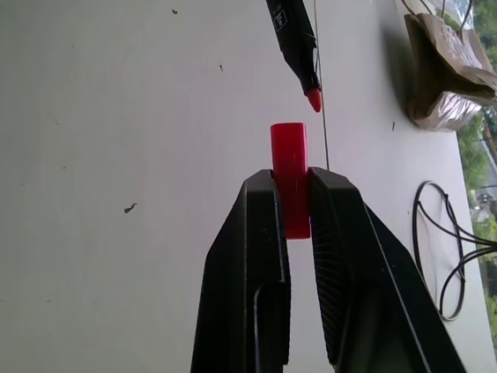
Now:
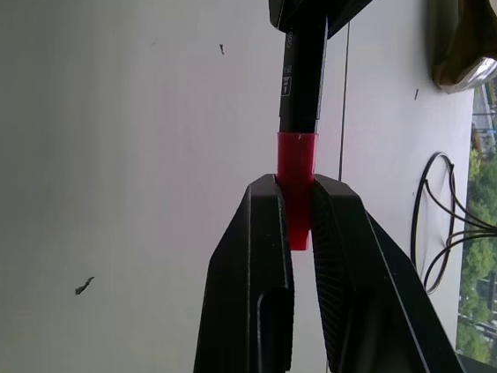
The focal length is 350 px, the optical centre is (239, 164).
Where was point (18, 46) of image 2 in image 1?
[78, 49]
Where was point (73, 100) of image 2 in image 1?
[110, 86]
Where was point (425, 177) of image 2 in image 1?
[418, 200]
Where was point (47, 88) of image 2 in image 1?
[94, 76]
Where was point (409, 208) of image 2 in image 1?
[407, 228]
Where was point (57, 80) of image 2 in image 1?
[100, 72]
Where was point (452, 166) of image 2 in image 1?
[446, 195]
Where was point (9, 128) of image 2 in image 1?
[70, 96]
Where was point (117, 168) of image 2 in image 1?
[139, 136]
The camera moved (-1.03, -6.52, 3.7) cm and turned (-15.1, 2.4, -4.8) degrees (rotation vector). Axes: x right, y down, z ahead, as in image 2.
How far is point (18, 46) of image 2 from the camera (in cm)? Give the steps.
In image 1: (78, 49)
Lens distortion: small
Without the rotation = (78, 49) rotated by (15.1, -2.4, 4.8) degrees = (51, -87)
Shift in y = -87 - 46 = -133 px
Pixels from centre = -87 - 164 = -251 px
Depth = (focal length * move down - pixels from centre * move ahead) / shift = (350 * (-6.52) - (-251) * 3.7) / (-133) = (-2282 - (-928.7)) / (-133) = -1353.3 / (-133) = 10.2 cm
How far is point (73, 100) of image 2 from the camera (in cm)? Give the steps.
In image 1: (110, 86)
Lens distortion: small
Without the rotation = (110, 86) rotated by (15.1, -2.4, 4.8) degrees = (90, -35)
Shift in y = -35 - 100 = -135 px
Pixels from centre = -35 - 164 = -199 px
Depth = (focal length * move down - pixels from centre * move ahead) / shift = (350 * (-6.52) - (-199) * 3.7) / (-135) = (-2282 - (-736.3)) / (-135) = -1545.7 / (-135) = 11.4 cm
